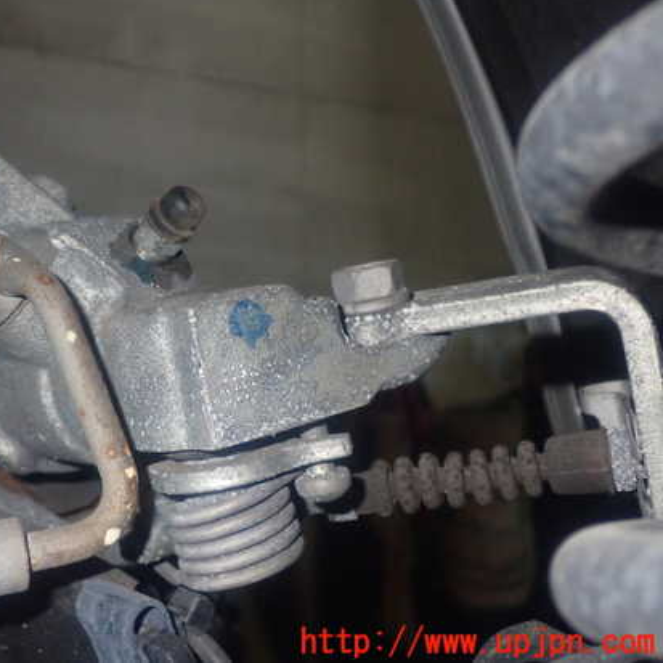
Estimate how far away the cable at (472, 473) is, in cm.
24.0
